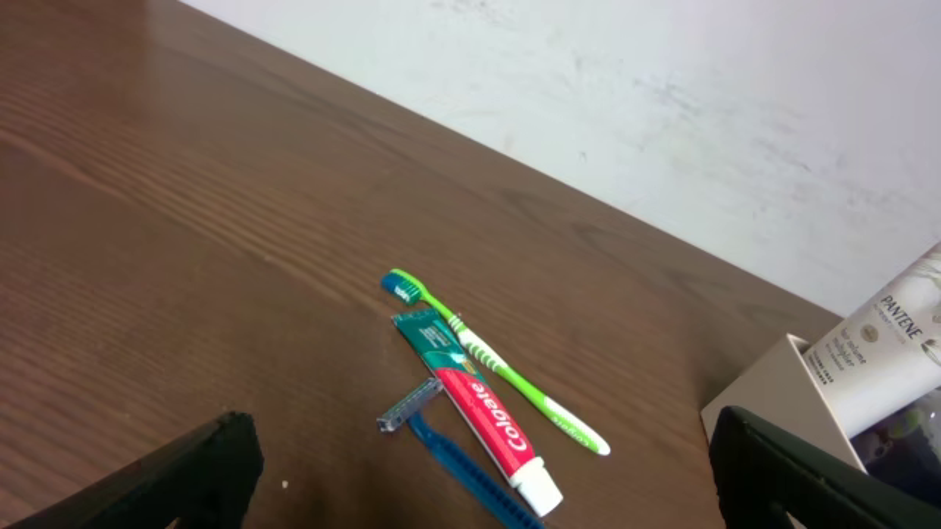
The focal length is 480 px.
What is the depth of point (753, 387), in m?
0.319
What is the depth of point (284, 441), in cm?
23.0
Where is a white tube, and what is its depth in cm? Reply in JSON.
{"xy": [874, 360], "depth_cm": 25.6}
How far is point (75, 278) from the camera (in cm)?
25.4
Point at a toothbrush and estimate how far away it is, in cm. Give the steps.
Pixel: (400, 281)
Edge pixels: (388, 274), (609, 450)
Span in the image = √((609 − 388)² + (450 − 274)²) = 283 px
Physical span ≈ 18.4 cm
Depth = focal length × physical span / span in the image = 480 × 18.4 / 283 = 31.2 cm
